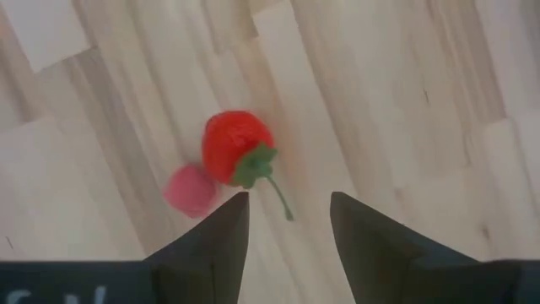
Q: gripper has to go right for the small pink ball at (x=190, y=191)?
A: no
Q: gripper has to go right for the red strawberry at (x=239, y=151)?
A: no
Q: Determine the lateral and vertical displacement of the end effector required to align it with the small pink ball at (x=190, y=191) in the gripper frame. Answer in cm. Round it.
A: 6 cm to the left, 2 cm down
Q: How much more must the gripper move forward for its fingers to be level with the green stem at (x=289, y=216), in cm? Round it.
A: 5 cm
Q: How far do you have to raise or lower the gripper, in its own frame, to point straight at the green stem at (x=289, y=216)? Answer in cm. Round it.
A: 4 cm down
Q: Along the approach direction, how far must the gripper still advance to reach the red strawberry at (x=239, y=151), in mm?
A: 29 mm
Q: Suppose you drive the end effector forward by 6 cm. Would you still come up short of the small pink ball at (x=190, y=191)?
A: no
